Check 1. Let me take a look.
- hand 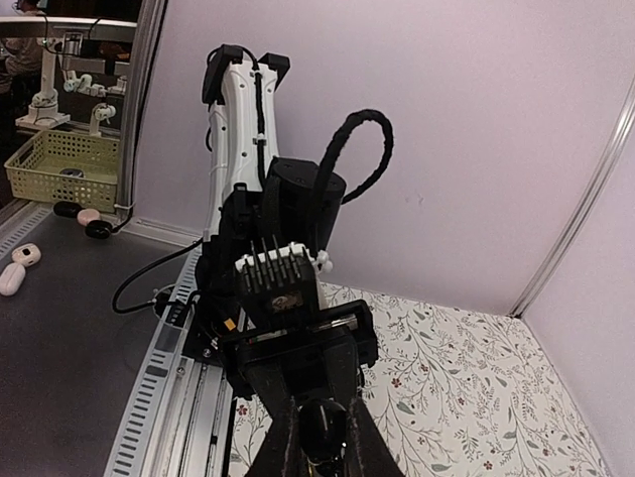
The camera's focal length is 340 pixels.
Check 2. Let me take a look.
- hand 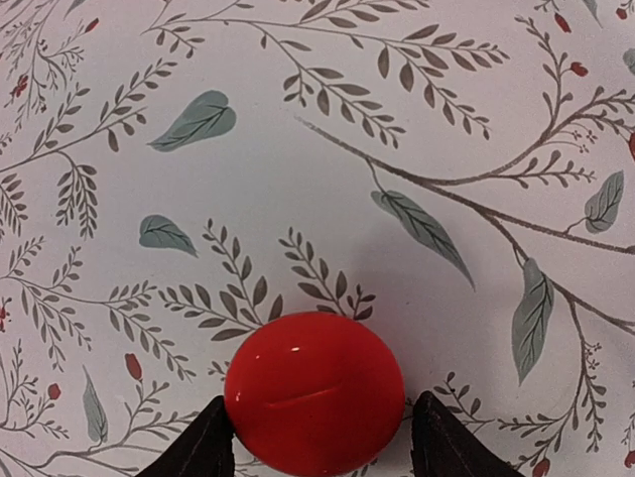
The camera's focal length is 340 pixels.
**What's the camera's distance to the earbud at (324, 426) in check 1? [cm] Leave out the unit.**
7.6

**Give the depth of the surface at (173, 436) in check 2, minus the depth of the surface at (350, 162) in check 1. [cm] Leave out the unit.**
-53.5

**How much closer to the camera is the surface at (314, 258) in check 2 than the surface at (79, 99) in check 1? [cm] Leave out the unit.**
77.2

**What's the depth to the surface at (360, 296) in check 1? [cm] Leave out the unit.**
68.7

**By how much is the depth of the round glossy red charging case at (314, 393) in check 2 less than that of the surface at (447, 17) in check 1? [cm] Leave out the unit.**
41.2

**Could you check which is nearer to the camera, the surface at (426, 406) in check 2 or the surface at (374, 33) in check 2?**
surface at (426, 406) in check 2

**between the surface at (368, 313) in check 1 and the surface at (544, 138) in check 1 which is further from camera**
surface at (544, 138) in check 1

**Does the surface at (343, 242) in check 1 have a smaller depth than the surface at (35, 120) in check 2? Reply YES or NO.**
NO

